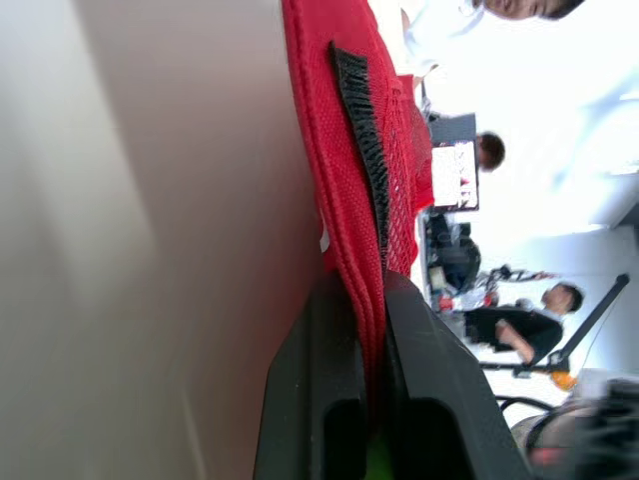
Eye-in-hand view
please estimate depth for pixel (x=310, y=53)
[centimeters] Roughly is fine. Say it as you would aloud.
Seven centimetres.
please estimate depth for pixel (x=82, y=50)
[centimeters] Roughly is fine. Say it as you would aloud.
Eight centimetres.
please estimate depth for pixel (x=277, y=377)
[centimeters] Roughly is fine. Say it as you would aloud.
Six centimetres.
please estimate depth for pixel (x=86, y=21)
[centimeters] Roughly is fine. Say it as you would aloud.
Eight centimetres.
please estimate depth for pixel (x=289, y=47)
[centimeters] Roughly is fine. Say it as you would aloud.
Seven centimetres.
